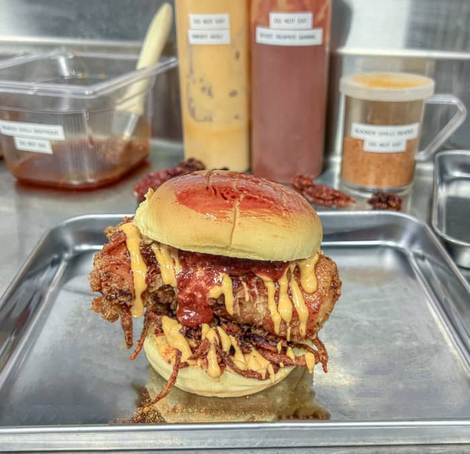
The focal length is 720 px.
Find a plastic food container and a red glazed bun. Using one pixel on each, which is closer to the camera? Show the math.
Plastic food container: pixel (388, 128), depth ≈ 56.4 cm
Red glazed bun: pixel (230, 217), depth ≈ 39.7 cm
Comparison: 39.7 < 56.4
Closer to the camera: red glazed bun
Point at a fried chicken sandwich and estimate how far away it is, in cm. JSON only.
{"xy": [220, 282], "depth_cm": 41.3}
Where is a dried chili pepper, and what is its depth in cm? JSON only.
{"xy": [165, 176], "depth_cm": 57.7}
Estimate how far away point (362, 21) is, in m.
0.615
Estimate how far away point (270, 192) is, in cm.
41.2
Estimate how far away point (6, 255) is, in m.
0.534
